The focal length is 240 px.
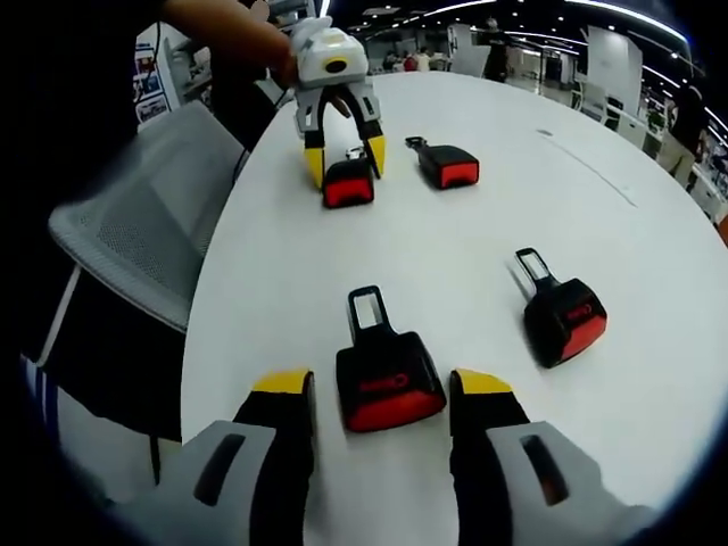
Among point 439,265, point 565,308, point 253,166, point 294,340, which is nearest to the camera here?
point 565,308

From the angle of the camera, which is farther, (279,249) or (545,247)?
(279,249)

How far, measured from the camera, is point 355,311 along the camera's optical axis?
160mm

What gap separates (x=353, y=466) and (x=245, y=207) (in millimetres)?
322

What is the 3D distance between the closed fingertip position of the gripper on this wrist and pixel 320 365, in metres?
0.042

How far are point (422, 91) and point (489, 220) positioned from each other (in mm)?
776

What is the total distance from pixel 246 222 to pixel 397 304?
21.9cm

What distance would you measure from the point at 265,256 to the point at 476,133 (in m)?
0.401

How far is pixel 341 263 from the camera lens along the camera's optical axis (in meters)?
0.198

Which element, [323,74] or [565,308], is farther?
[323,74]

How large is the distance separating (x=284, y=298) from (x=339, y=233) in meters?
0.080

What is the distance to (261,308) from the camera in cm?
17.9

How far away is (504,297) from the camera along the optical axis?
154 millimetres

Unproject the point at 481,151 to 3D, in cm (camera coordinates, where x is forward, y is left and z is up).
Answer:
(30.7, -16.6, 17.6)

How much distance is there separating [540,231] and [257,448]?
0.256 meters

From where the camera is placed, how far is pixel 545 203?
8.47 inches

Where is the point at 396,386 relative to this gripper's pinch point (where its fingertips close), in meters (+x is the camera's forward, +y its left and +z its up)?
(-0.028, -0.007, 0.009)

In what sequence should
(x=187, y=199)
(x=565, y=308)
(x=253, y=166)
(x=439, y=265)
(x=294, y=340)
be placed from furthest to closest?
(x=253, y=166) → (x=187, y=199) → (x=439, y=265) → (x=294, y=340) → (x=565, y=308)

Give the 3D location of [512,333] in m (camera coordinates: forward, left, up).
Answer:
(0.136, -0.093, -0.043)

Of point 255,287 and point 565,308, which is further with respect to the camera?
point 255,287

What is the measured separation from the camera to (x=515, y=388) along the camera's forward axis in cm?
11.3

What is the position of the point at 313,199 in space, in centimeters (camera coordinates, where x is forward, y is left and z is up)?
(27.2, 7.0, 8.1)

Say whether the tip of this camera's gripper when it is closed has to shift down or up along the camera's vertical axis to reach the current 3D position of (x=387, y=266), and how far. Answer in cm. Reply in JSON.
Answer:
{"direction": "up", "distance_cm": 6.3}

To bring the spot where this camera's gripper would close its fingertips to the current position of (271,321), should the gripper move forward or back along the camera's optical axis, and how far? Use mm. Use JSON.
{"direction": "forward", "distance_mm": 45}

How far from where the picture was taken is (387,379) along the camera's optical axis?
0.330 feet

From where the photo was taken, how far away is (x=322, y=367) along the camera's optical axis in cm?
14.2

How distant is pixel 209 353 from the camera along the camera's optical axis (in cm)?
15.7
